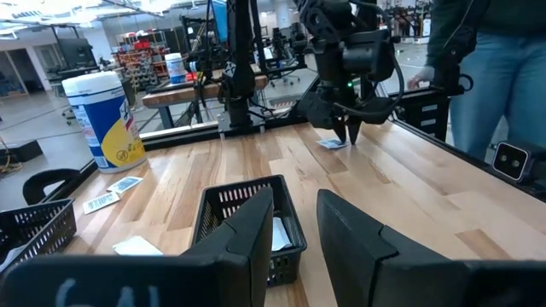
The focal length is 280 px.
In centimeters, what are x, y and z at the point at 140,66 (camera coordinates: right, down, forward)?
(-188.6, -127.2, 383.8)

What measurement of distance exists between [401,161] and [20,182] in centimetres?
364.7

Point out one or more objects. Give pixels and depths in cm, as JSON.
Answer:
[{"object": "small packet", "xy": [333, 143], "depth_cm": 59.9}]

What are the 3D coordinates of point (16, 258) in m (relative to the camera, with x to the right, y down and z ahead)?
(-0.299, 0.118, 0.316)

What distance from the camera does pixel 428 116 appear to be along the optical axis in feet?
2.427

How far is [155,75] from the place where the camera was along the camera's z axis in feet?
12.400

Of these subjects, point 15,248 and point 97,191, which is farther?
point 97,191

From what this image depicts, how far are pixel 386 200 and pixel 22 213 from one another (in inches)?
20.88

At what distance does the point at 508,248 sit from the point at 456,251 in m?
0.050

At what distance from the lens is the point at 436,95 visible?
0.719m

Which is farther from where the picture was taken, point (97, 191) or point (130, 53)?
point (130, 53)

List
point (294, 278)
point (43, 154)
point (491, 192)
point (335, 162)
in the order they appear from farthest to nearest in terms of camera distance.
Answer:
point (43, 154)
point (335, 162)
point (491, 192)
point (294, 278)

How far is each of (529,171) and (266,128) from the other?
21.16 inches

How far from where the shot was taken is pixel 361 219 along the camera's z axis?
0.077 metres

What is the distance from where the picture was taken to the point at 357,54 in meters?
0.420

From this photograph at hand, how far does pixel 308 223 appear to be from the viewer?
14.67 inches

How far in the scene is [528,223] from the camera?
0.310m

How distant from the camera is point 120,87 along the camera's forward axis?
60.2 cm
